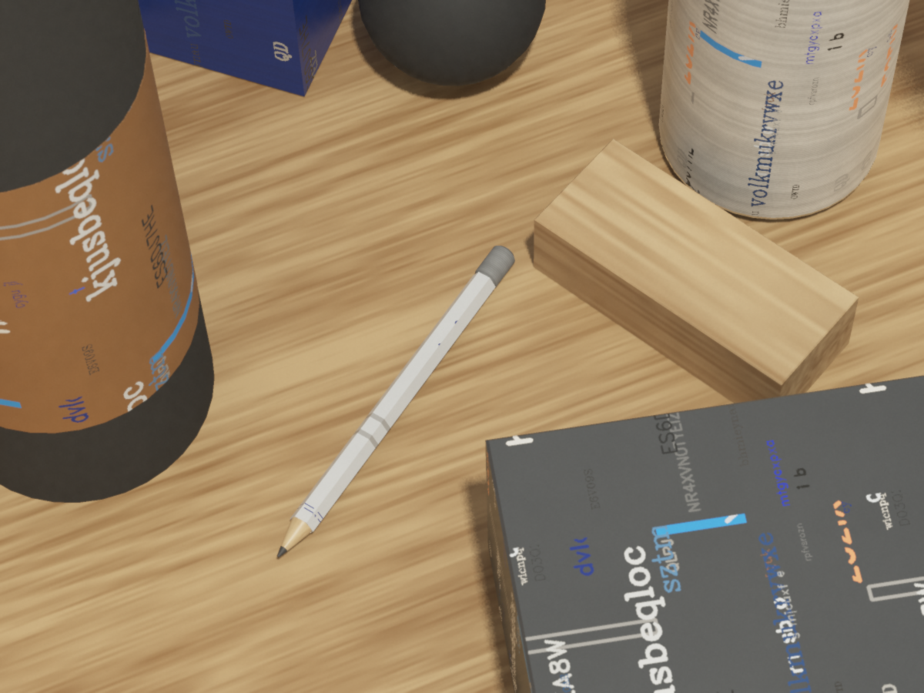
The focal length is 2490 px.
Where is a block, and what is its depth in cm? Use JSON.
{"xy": [691, 279], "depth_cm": 69.4}
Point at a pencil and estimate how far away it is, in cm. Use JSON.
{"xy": [397, 396], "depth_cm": 69.8}
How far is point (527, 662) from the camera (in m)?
0.60
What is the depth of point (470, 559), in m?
0.68
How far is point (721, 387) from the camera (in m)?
0.70
